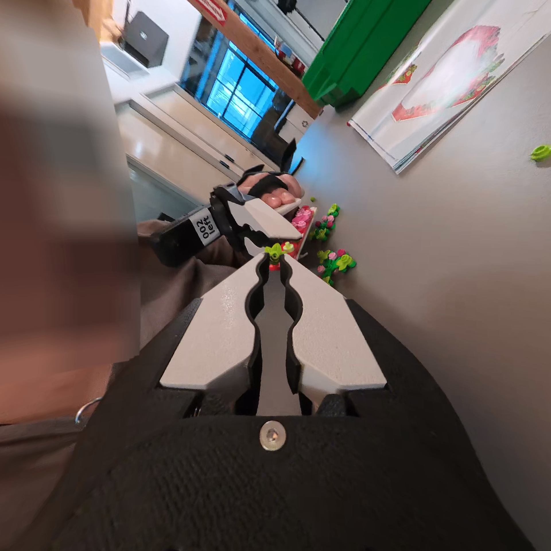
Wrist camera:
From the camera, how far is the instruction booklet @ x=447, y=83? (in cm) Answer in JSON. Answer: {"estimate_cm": 21.0}
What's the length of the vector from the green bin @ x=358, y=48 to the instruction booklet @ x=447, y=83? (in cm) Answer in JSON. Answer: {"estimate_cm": 27.4}
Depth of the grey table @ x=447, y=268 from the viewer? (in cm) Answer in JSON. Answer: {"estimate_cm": 12.6}
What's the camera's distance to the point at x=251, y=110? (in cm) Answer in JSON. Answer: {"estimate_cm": 467.9}
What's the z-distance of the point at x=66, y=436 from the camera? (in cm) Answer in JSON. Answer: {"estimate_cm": 20.1}
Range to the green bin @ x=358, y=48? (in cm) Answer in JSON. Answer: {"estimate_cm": 38.9}
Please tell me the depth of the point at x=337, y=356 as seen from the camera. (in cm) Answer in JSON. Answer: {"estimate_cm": 7.2}
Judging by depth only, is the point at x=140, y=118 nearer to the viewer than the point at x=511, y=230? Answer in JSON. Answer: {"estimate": false}
